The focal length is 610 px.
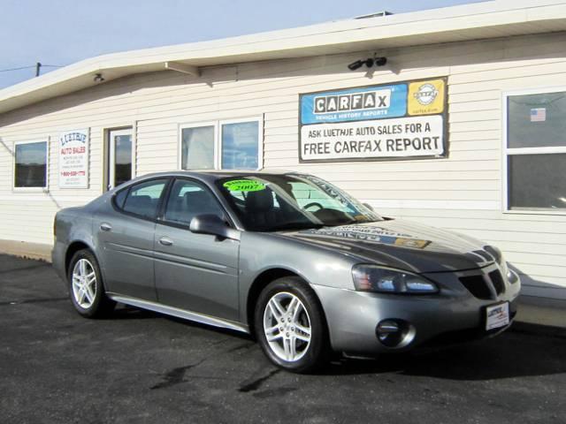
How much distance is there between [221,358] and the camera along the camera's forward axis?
15.5ft

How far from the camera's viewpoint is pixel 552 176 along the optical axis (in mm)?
6887

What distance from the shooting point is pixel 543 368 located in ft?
15.0

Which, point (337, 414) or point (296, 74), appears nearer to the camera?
point (337, 414)

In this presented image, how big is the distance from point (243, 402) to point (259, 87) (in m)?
6.48

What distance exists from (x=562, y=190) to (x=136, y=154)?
7.47 metres

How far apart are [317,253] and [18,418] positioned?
82.5 inches

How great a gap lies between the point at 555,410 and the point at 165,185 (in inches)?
142

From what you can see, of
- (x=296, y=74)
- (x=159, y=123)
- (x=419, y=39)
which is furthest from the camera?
(x=159, y=123)

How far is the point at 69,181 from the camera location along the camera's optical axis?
1268 centimetres

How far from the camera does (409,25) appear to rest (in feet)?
23.8

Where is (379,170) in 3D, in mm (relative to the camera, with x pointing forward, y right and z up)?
(8148, 1293, 549)

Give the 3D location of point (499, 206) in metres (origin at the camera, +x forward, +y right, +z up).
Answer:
(7.18, 2.54, 0.07)

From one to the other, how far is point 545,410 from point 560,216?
141 inches

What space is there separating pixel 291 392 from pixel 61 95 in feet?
35.6

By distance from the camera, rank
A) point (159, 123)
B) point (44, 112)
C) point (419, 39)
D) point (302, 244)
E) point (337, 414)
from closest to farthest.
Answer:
point (337, 414) → point (302, 244) → point (419, 39) → point (159, 123) → point (44, 112)

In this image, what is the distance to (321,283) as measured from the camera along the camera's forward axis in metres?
4.08

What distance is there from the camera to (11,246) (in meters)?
12.4

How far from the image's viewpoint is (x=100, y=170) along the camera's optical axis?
39.7 ft

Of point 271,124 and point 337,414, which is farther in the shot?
point 271,124

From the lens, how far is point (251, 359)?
467 cm

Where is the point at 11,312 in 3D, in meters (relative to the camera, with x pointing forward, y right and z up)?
(6.52, -2.90, -1.07)

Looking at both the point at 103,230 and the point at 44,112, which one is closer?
the point at 103,230
